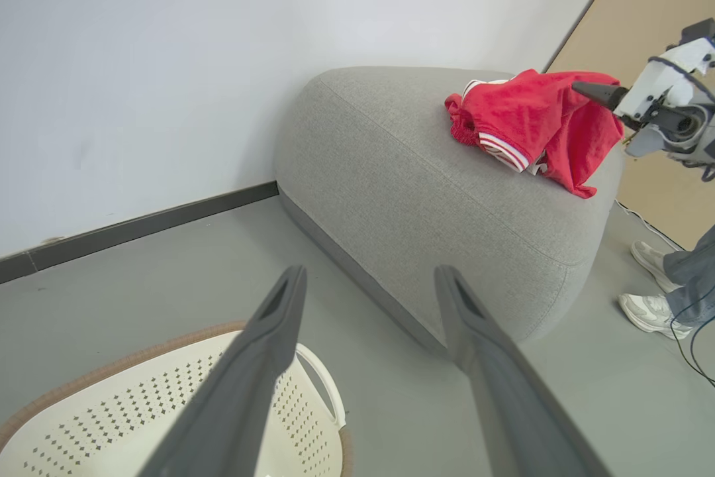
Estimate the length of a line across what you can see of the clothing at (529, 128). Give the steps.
True size ≈ 12.7 cm
Endpoints: (513, 168), (552, 73)
Size in the image = sqrt((552 - 513)^2 + (168 - 73)^2) = 103 px
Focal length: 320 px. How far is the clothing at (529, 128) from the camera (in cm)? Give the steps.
Depth = focal length * true size / size in the image = 320 * 12.7 / 103 = 39.5 cm
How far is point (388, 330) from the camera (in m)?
0.628
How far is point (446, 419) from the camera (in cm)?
52.9
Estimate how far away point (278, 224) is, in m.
0.715
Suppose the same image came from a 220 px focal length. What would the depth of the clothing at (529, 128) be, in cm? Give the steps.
Depth = focal length * true size / size in the image = 220 * 12.7 / 103 = 27.1 cm
